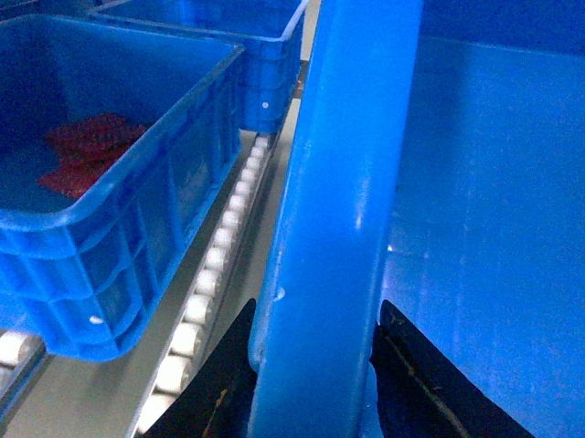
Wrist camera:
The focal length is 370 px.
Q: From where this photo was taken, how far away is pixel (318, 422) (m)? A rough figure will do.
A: 0.06 metres.
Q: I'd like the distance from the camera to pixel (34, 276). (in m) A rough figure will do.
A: It's 0.24 metres away.
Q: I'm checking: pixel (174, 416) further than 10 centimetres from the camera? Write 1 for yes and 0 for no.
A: 0
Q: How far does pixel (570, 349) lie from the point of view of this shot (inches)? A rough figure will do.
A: 8 inches from the camera.
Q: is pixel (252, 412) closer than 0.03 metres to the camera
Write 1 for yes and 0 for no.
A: 0
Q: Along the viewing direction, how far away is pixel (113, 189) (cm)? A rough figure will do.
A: Roughly 25 centimetres from the viewpoint.
